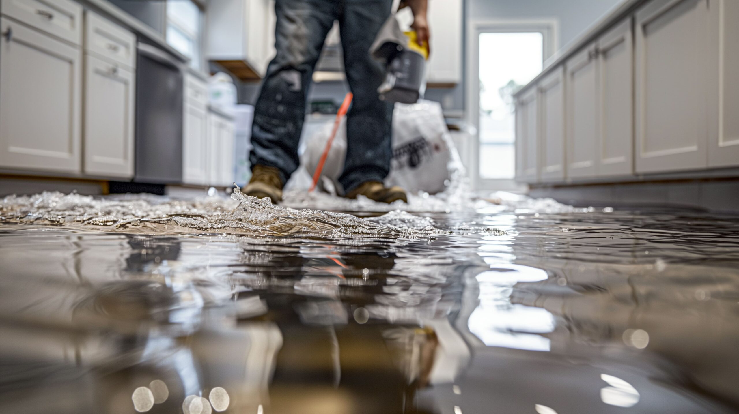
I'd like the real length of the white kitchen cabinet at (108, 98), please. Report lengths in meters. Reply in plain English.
The estimated length of the white kitchen cabinet at (108, 98) is 0.81 metres.
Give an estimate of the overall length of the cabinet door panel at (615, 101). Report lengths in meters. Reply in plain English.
Taking its longest dimension, the cabinet door panel at (615, 101) measures about 0.69 metres.
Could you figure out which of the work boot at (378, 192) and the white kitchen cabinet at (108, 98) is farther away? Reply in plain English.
Of the two, the work boot at (378, 192) and the white kitchen cabinet at (108, 98), the farther is the white kitchen cabinet.
